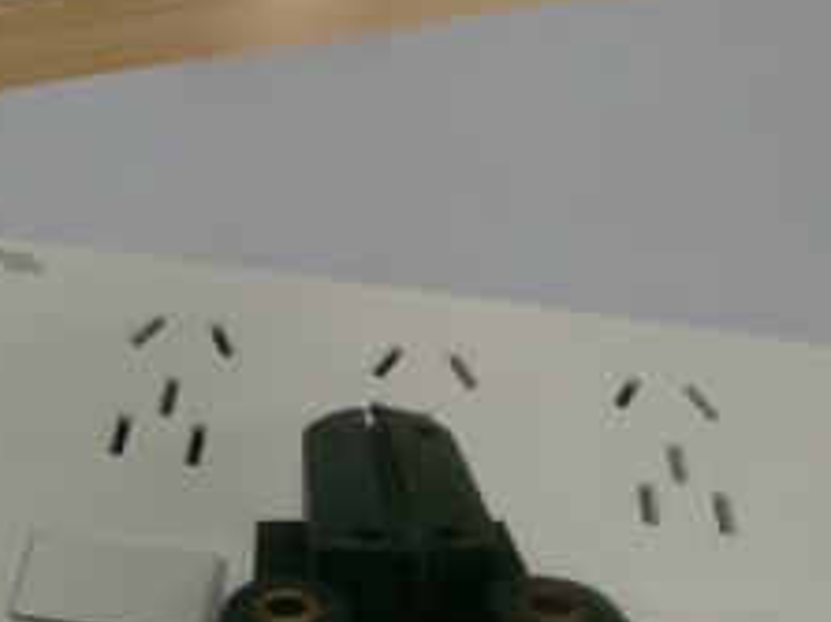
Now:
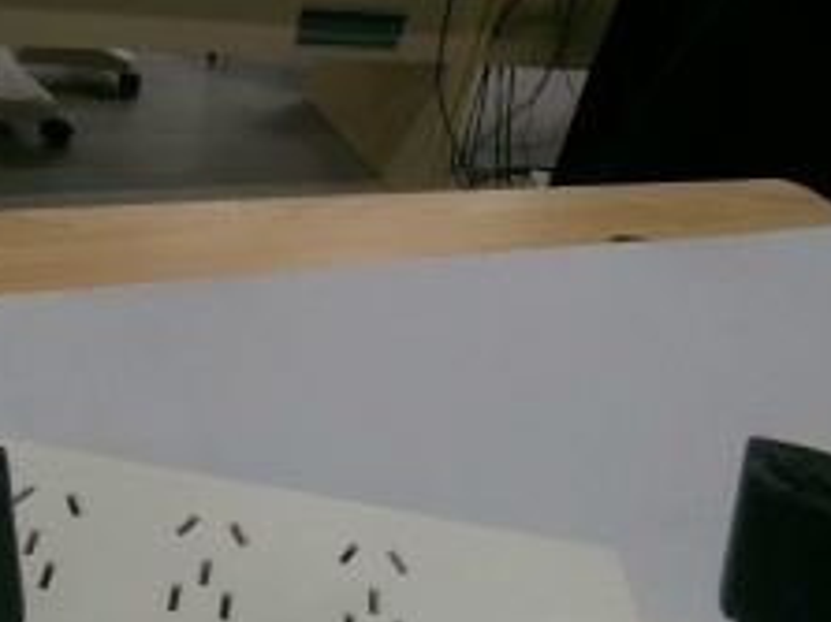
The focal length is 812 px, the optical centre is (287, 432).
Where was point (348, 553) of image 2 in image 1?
[626, 392]
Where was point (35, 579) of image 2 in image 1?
[181, 451]
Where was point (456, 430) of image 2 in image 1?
[721, 215]
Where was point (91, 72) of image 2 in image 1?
out of view
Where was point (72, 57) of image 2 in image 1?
out of view
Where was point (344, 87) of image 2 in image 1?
out of view
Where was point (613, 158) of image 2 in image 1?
out of view
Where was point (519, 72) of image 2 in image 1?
out of view
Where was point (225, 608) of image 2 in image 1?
hidden
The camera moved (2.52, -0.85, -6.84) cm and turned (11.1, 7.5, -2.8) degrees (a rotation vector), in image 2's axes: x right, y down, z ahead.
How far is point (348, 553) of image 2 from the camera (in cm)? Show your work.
Match in image 1: (626, 392)
Lens distortion: small
Corrected for the turn = (626, 392) rotated by (-11.1, -7.5, 2.8) degrees = (507, 562)
Shift in x = 507 - 348 = 159 px
Pixels from centre = 507 - 287 = 220 px
Depth = (focal length · move right - pixels from centre · move ahead) / shift = (812 · 2.52 - 220 · (-6.84)) / 159 = (2046.24 - (-1504.8)) / 159 = 3551.04 / 159 = 22.3 cm
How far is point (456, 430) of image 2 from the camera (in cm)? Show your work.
Match in image 1: (721, 215)
Lens distortion: small
Corrected for the turn = (721, 215) rotated by (-11.1, -7.5, 2.8) degrees = (588, 402)
Shift in x = 588 - 456 = 132 px
Pixels from centre = 588 - 287 = 301 px
Depth = (focal length · move right - pixels from centre · move ahead) / shift = (812 · 2.52 - 301 · (-6.84)) / 132 = (2046.24 - (-2058.84)) / 132 = 4105.08 / 132 = 31.1 cm
